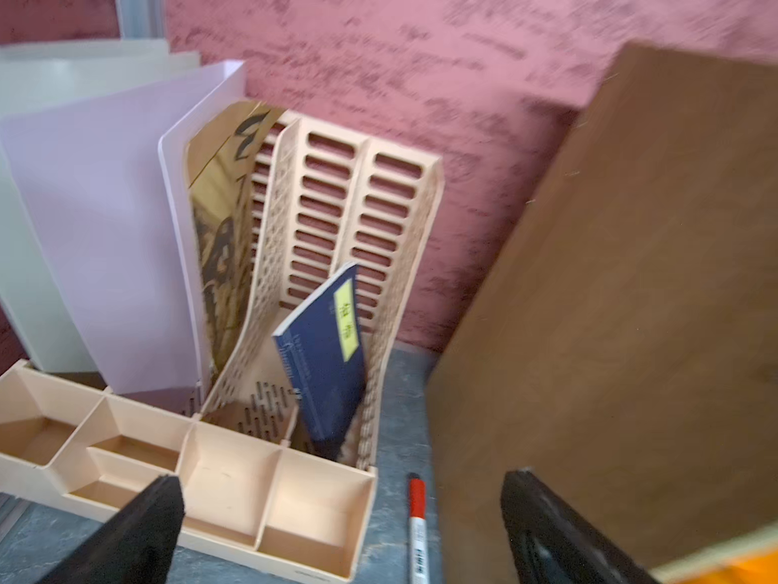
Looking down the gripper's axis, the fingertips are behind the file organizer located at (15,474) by 11 centimetres.
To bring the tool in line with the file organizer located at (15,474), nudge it left.
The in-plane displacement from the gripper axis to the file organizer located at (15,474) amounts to 25 centimetres left and 14 centimetres down.
